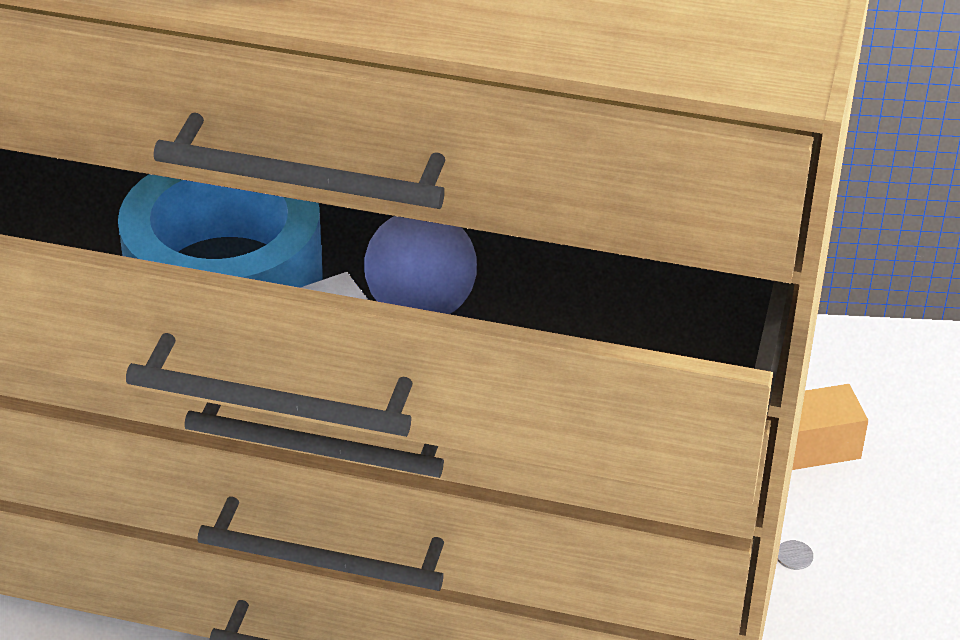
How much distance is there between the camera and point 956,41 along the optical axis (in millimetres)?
1762

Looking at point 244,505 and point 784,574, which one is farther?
point 784,574

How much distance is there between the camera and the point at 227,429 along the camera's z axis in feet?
3.879

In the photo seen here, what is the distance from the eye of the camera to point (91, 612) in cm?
138.7

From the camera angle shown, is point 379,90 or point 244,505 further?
point 244,505

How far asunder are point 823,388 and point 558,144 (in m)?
0.537

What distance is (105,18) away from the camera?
3.510ft

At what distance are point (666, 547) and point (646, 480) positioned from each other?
0.137 metres

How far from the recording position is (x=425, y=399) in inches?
42.66

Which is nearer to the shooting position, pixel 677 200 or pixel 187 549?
pixel 677 200

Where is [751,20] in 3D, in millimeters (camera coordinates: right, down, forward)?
(137, -151, 1064)

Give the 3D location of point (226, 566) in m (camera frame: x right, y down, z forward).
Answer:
(-0.159, 0.154, 1.320)

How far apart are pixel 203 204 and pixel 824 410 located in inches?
20.19

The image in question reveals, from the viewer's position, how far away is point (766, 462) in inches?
48.60

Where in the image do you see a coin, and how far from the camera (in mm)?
(795,555), 1444 mm

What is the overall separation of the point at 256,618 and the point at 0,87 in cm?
41.2

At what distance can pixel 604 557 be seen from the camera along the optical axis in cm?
122.7

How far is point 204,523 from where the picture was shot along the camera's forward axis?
1.297m
